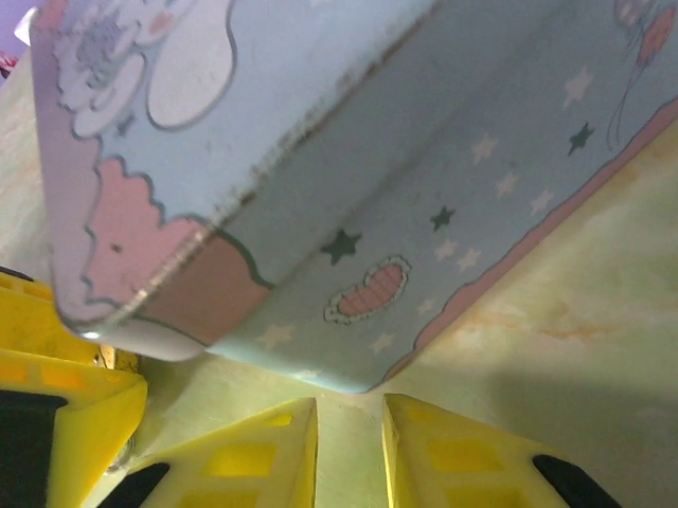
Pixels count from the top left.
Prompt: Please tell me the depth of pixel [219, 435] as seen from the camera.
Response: Roughly 72 millimetres from the viewpoint.

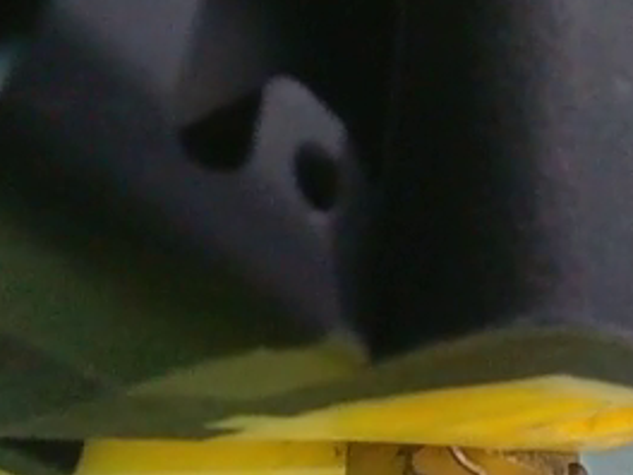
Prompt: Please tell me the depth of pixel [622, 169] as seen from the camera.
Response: Roughly 50 millimetres from the viewpoint.

